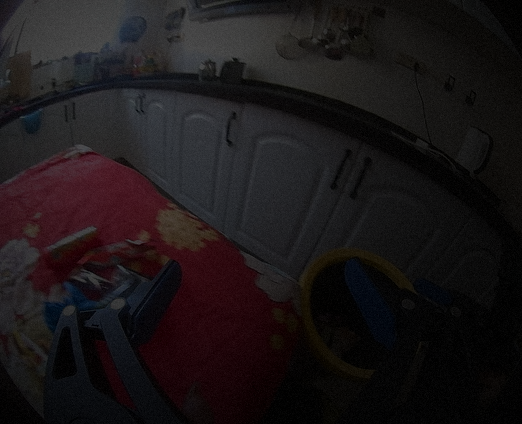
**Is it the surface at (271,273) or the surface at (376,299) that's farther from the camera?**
the surface at (271,273)

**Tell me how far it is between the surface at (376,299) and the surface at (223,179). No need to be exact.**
76 cm

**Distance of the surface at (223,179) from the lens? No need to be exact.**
79 cm

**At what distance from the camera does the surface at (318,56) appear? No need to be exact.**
84 cm

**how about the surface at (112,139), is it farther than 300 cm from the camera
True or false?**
false

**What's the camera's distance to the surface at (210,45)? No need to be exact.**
112 cm

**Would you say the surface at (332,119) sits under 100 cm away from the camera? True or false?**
true

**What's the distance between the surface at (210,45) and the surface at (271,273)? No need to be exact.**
163 cm

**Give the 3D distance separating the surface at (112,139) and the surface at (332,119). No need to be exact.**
158 cm

